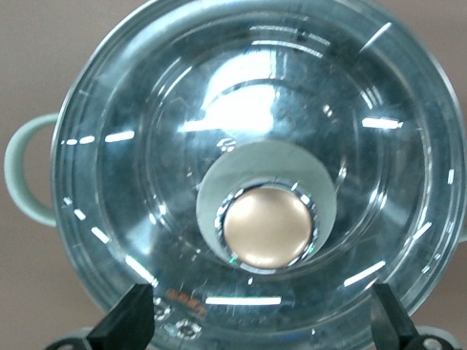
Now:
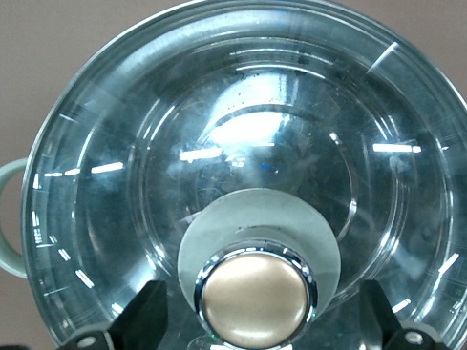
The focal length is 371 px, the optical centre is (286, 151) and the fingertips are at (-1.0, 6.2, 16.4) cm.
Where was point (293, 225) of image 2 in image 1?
[298, 171]
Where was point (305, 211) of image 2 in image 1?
[307, 160]
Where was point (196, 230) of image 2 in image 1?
[213, 174]
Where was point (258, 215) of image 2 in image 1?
[267, 161]
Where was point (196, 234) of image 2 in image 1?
[213, 177]
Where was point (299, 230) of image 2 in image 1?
[303, 176]
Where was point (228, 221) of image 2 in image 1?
[242, 167]
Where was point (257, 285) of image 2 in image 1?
[270, 215]
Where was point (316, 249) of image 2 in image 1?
[317, 192]
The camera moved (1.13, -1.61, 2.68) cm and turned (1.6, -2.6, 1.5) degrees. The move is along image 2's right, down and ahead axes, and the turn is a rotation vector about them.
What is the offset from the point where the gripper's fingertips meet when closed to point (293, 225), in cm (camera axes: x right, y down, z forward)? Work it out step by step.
Match in image 1: (298, 171)
Lens distortion: small
With the camera's turn undone = (298, 171) rotated by (-1.6, 2.6, -1.5) degrees = (316, 181)
Disparity in y = 181 - 225 = -44 px
Pixels from centre = 181 - 151 = 30 px
Depth = (focal length × move down - pixels from centre × move ahead) / disparity = (371 × (-1.61) - 30 × 2.68) / (-44) = (-597.31 - 80.4) / (-44) = -677.71 / (-44) = 15.4 cm
Right of the camera = (x - centre x) × depth / focal length = (293 - 286) × 15.4 / 371 = 0.3 cm
Down from the camera = (y - centre y) × depth / focal length = (225 - 151) × 15.4 / 371 = 3.1 cm
From the fingertips = (right, down, depth) - fingertips = (0.3, 3.1, 15.4) - (-1.0, 6.2, 16.4) = (1.3, -3.1, -1.0) cm
Is that point where the fingertips would close? no
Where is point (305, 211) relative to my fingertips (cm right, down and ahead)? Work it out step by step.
Match in image 1: (307, 160)
Lens distortion: small
With the camera's turn undone = (307, 160) rotated by (-1.6, 2.6, -1.5) degrees = (324, 170)
Disparity in y = 170 - 211 = -41 px
Pixels from centre = 170 - 151 = 19 px
Depth = (focal length × move down - pixels from centre × move ahead) / disparity = (371 × (-1.61) - 19 × 2.68) / (-41) = (-597.31 - 50.92) / (-41) = -648.23 / (-41) = 15.8 cm
Right of the camera = (x - centre x) × depth / focal length = (305 - 286) × 15.8 / 371 = 0.8 cm
Down from the camera = (y - centre y) × depth / focal length = (211 - 151) × 15.8 / 371 = 2.6 cm
From the fingertips = (right, down, depth) - fingertips = (0.8, 2.6, 15.8) - (-1.0, 6.2, 16.4) = (1.8, -3.6, -0.6) cm
Is that point where the fingertips would close? no
